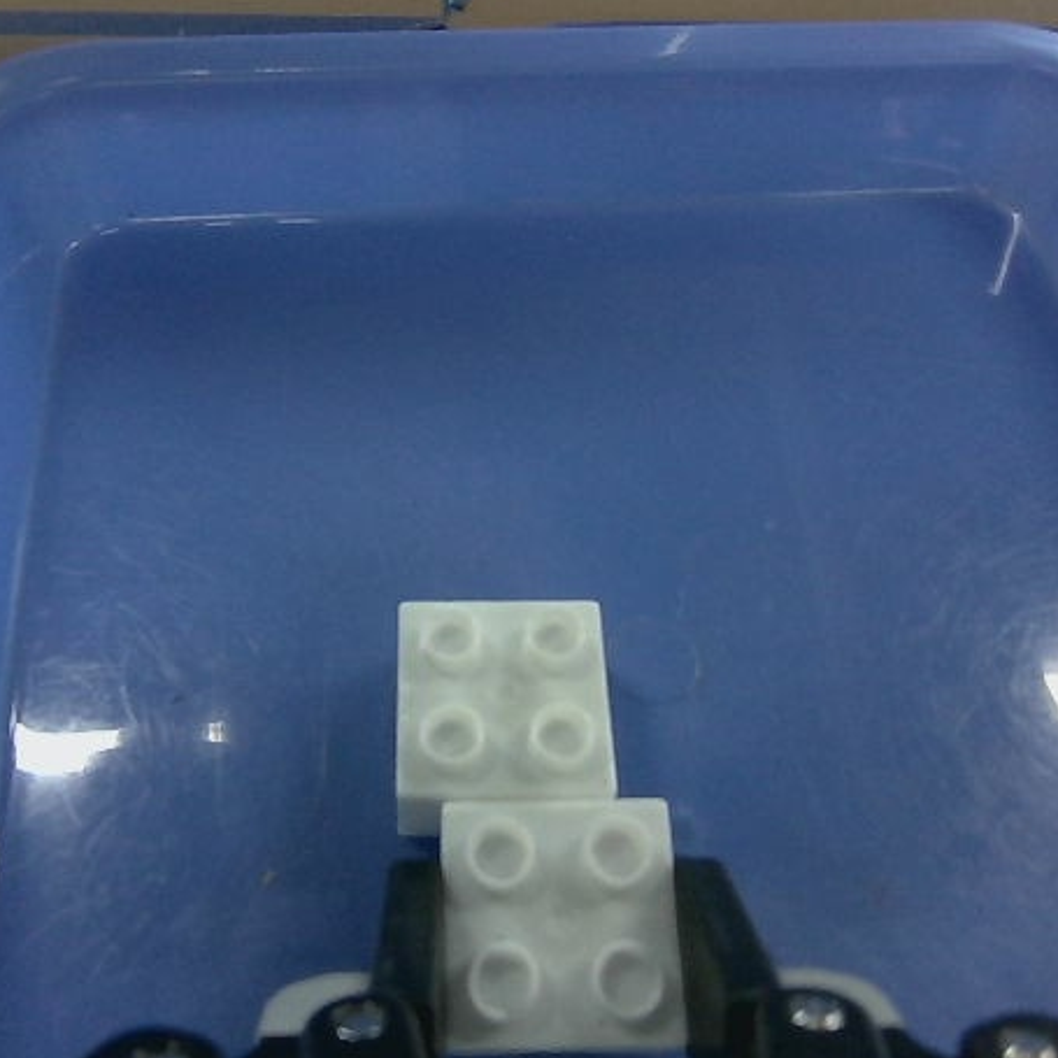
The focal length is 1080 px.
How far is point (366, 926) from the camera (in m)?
0.164
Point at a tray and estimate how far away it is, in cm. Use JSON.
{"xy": [780, 340], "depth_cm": 23.0}
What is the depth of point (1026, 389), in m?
0.225
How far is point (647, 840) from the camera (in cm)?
15.0
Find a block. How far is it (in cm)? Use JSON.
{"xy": [561, 938], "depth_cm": 14.5}
